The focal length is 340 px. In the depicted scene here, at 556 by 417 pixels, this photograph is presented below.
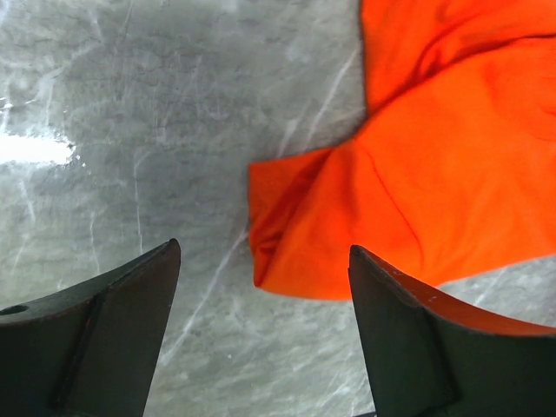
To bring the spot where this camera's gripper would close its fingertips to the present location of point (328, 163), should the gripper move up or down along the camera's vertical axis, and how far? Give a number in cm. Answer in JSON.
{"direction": "up", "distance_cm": 4.4}

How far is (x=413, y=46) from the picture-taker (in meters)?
0.182

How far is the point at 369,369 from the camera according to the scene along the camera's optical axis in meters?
0.116

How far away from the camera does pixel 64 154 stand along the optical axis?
0.502 feet

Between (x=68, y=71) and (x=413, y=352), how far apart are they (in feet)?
0.530

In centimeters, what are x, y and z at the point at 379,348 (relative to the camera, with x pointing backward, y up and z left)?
(-10.5, -4.3, -3.2)

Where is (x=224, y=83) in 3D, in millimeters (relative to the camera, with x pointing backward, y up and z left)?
(-166, 62, 26)

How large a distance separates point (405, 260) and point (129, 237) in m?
0.165

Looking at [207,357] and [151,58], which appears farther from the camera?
[207,357]

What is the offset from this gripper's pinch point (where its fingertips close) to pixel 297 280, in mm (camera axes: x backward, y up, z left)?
(-49, -23, -18)

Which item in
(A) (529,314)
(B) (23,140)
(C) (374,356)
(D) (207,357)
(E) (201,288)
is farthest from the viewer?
(A) (529,314)

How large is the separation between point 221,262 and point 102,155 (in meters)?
0.091

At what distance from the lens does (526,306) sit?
0.408m

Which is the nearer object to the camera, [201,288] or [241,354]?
[201,288]

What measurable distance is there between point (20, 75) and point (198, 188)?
89 mm

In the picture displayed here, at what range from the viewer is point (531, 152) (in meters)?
0.250

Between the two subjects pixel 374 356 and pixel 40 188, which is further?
pixel 40 188

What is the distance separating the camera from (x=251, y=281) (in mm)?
227

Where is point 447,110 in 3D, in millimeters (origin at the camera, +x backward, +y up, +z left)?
(-200, 59, -101)

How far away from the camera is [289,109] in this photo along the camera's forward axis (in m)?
0.184

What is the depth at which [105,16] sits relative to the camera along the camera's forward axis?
13.7 cm

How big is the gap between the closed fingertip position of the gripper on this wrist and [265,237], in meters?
0.048

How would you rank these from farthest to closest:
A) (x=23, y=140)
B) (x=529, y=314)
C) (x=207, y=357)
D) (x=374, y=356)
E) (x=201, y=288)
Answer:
(x=529, y=314) > (x=207, y=357) > (x=201, y=288) > (x=23, y=140) > (x=374, y=356)

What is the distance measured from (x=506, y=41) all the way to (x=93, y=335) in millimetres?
248

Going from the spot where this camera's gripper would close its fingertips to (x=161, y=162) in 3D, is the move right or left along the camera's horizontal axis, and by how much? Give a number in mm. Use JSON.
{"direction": "left", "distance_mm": 52}

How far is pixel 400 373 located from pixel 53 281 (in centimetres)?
17.4

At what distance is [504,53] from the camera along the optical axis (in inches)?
7.68
